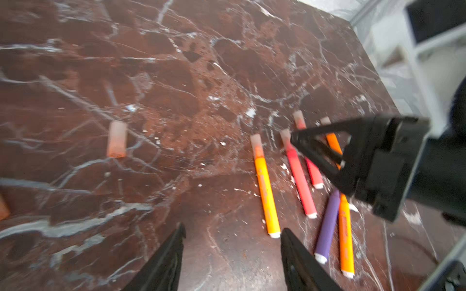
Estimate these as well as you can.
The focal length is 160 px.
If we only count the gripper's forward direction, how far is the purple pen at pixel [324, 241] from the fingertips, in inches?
The purple pen at pixel [324, 241]: 3.4 in.
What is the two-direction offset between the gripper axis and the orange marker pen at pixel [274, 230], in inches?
It's 2.2 in right and 3.9 in down.
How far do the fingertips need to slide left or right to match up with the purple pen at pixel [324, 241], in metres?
0.133 m right, roughly.
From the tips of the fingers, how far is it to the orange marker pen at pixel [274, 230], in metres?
I estimate 0.138 m.
